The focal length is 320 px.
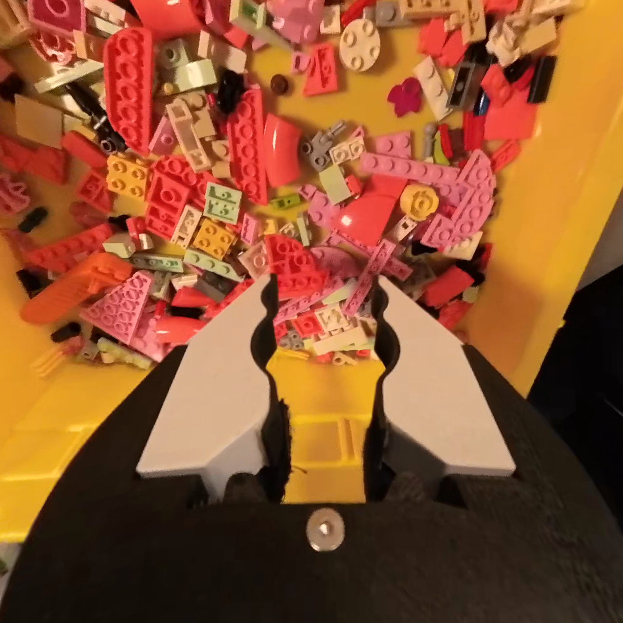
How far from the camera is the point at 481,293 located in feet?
0.616

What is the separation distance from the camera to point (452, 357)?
0.287ft

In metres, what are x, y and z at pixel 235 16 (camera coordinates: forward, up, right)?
(0.118, 0.107, -0.027)

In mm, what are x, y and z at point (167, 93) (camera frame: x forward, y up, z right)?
(136, 90, -59)

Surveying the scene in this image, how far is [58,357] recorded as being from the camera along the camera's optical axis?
20.4 cm

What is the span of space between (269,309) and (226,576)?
0.264 ft

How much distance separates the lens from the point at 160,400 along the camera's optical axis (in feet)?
0.257

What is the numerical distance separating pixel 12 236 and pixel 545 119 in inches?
10.32

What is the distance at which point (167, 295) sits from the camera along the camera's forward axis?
183 millimetres

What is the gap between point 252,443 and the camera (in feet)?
0.225

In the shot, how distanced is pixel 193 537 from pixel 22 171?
0.191 metres

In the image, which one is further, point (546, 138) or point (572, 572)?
point (546, 138)

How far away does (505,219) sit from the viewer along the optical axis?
0.163 m

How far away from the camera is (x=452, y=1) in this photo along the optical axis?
12.0 centimetres

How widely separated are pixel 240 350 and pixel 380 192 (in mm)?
107

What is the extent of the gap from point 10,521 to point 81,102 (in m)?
0.179

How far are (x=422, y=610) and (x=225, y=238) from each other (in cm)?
15.8

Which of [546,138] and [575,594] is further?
[546,138]

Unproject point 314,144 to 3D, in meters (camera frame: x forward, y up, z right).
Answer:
(0.146, 0.077, 0.002)

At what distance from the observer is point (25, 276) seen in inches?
7.11
